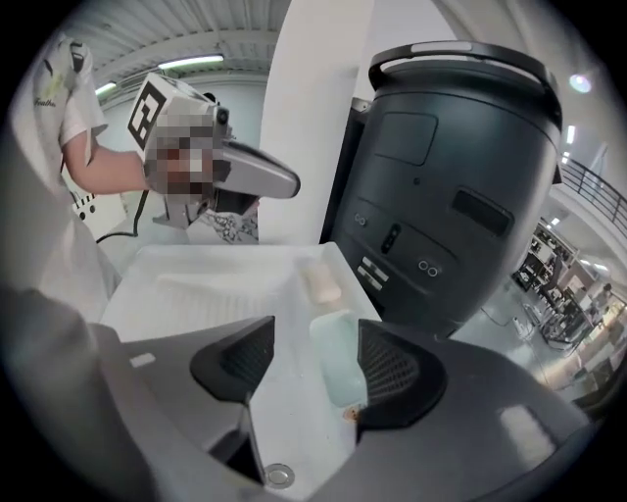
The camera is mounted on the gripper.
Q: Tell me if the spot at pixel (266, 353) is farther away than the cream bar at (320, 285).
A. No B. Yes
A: A. No
